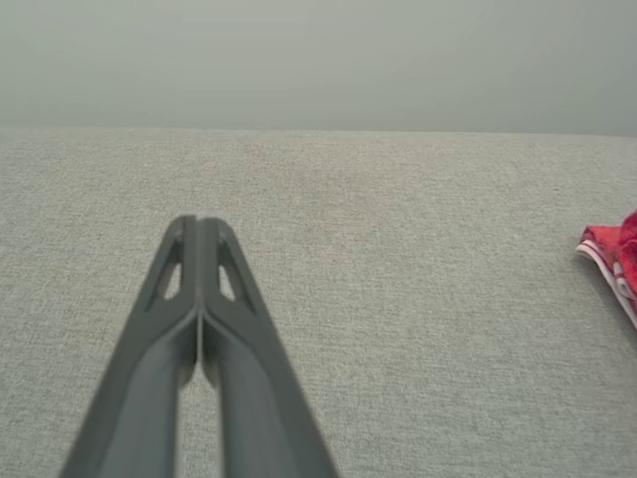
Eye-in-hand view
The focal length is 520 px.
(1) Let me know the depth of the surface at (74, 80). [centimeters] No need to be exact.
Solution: ~63 cm
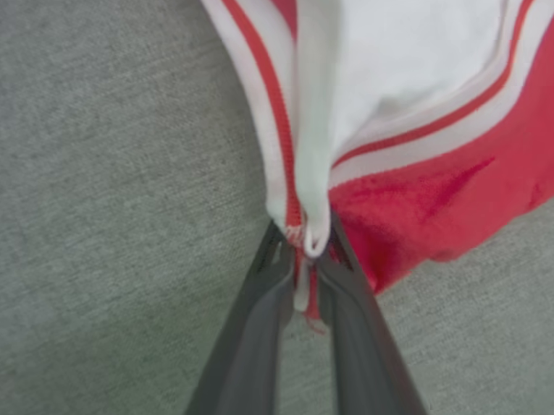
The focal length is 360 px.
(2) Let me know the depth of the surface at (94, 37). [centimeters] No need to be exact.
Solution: ~10 cm
